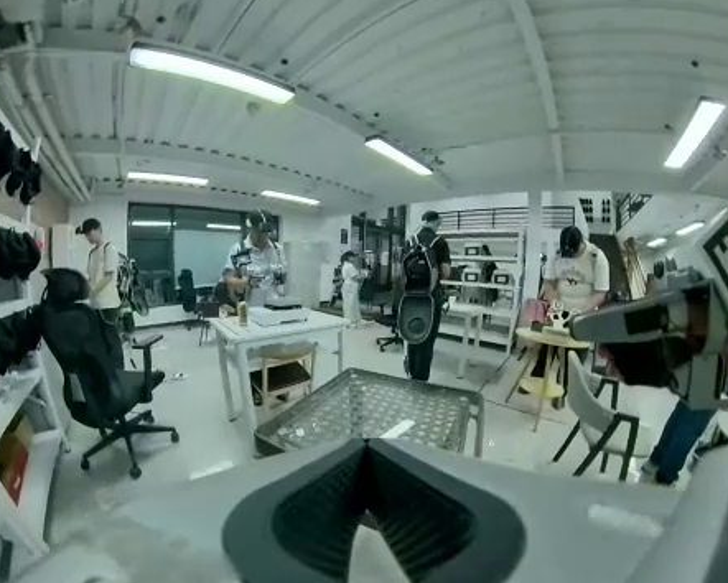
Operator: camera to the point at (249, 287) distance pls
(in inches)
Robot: 66.2 inches
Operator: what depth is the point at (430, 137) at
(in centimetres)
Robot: 273.6 centimetres
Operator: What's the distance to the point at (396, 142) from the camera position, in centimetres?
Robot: 291.8 centimetres
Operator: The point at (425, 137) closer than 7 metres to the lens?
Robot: yes
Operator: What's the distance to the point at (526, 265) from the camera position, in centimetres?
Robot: 333.0 centimetres
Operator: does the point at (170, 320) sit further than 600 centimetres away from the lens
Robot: no
